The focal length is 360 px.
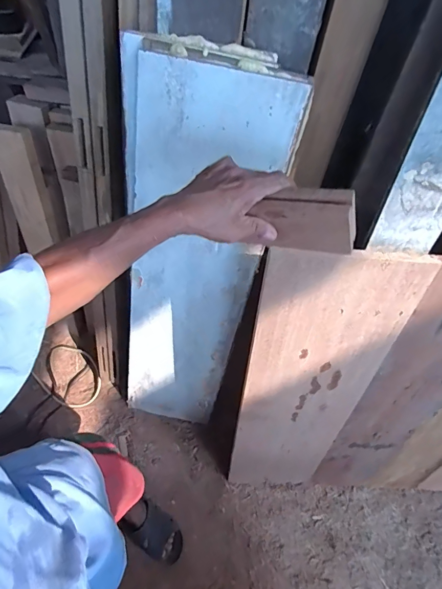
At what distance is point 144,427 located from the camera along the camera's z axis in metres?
1.292

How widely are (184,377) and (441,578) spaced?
3.457 feet

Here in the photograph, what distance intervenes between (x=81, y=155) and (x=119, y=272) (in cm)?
47.5

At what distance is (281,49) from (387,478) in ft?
4.144

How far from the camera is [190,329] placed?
3.165 feet

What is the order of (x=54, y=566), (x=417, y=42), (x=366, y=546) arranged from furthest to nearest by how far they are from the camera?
(x=366, y=546)
(x=417, y=42)
(x=54, y=566)

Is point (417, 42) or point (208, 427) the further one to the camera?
point (208, 427)

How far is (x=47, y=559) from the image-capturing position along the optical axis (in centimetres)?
33.9

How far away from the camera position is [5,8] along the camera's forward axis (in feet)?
3.123

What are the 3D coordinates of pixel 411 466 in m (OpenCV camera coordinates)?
(0.591, 0.534, 1.128)

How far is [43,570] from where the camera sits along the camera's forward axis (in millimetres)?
322

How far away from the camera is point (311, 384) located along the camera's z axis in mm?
828

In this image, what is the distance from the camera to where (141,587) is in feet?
3.597

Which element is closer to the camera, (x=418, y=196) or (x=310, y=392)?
(x=418, y=196)

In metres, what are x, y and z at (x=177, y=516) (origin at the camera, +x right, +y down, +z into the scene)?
(-0.142, 0.733, 1.195)

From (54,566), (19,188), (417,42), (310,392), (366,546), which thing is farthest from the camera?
(366,546)

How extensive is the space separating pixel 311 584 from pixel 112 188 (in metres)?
1.277

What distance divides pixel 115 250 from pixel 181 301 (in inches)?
19.68

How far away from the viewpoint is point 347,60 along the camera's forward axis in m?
0.632

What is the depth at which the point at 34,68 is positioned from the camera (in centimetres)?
101.4

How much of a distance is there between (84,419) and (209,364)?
1.781 ft

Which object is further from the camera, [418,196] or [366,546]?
[366,546]

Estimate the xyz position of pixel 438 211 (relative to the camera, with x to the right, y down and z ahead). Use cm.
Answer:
(35.0, -13.4, 58.3)
